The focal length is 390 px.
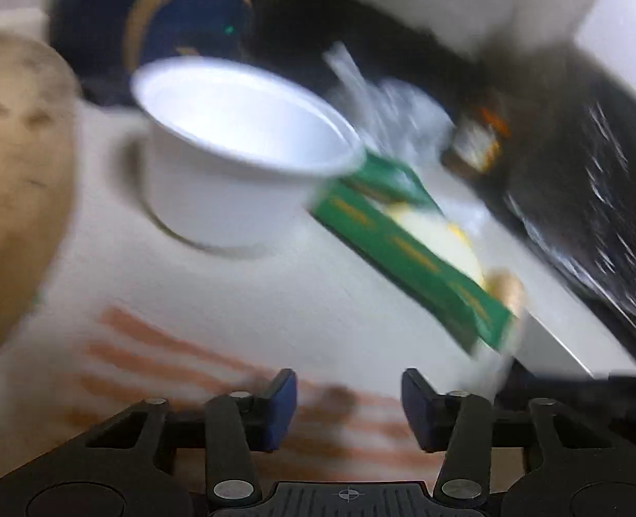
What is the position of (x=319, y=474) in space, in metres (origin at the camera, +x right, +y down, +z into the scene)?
(-0.001, 0.094, 0.150)

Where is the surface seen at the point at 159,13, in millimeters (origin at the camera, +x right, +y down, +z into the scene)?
(-125, -190, 235)

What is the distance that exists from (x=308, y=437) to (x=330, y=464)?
1.6 cm

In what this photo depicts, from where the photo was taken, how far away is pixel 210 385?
162mm

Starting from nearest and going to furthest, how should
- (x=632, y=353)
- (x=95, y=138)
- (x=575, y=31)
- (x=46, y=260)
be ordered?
(x=46, y=260)
(x=95, y=138)
(x=575, y=31)
(x=632, y=353)

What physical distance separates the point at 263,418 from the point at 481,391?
201 millimetres

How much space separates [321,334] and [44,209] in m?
0.16

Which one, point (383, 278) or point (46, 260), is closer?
point (46, 260)

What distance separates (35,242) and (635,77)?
0.57m

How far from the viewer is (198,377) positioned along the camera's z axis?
0.16 meters

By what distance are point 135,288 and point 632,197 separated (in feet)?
1.77

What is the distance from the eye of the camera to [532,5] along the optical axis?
1.577ft

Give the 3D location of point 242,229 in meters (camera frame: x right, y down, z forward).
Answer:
(-0.043, -0.017, 0.216)

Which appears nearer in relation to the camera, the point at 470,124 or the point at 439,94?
the point at 439,94

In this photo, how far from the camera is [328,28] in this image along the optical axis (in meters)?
0.37

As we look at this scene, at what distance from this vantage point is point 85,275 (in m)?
0.17

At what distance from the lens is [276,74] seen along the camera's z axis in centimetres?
42.7

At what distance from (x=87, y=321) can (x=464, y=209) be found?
381 mm

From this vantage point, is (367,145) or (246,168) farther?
(367,145)

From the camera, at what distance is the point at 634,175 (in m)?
0.36

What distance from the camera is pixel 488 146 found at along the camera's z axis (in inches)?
20.84

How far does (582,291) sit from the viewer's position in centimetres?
45.6

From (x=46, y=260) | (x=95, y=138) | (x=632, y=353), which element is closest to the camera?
(x=46, y=260)
